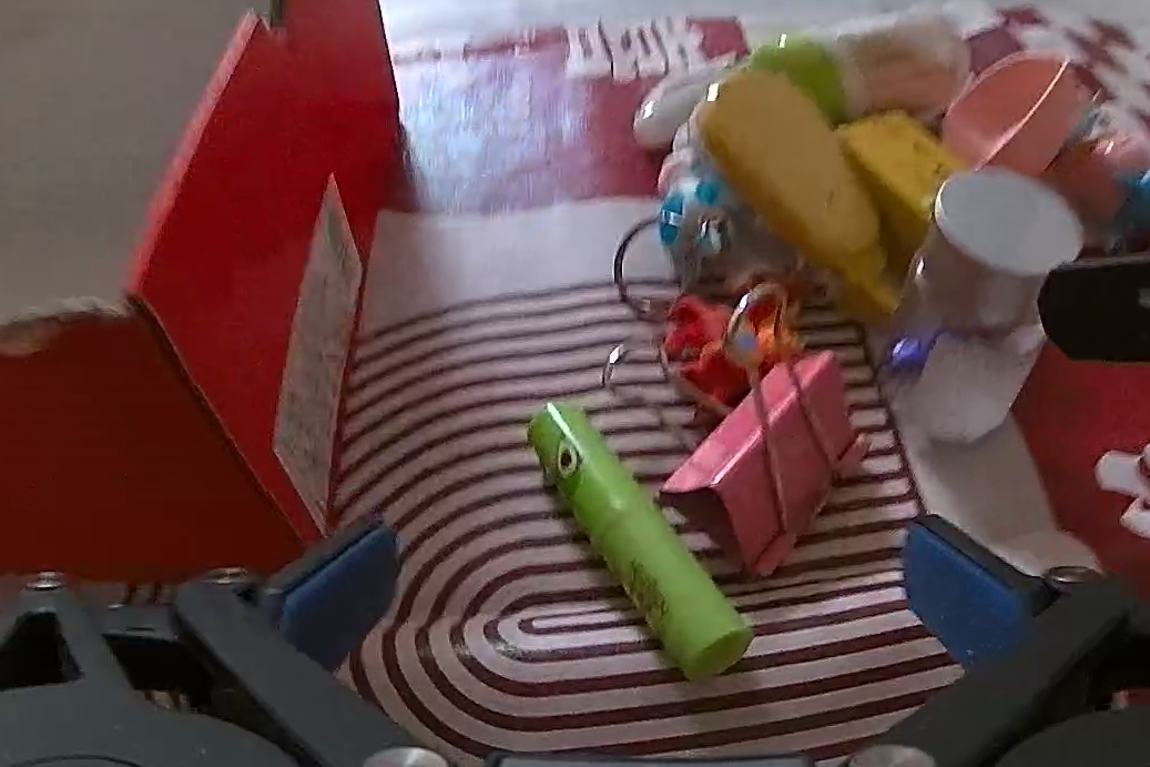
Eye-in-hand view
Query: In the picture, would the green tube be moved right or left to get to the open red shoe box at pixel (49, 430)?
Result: left
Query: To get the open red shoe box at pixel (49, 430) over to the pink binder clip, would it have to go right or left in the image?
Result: right
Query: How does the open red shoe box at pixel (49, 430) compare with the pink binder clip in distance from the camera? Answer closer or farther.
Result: closer
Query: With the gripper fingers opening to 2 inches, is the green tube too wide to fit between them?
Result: no
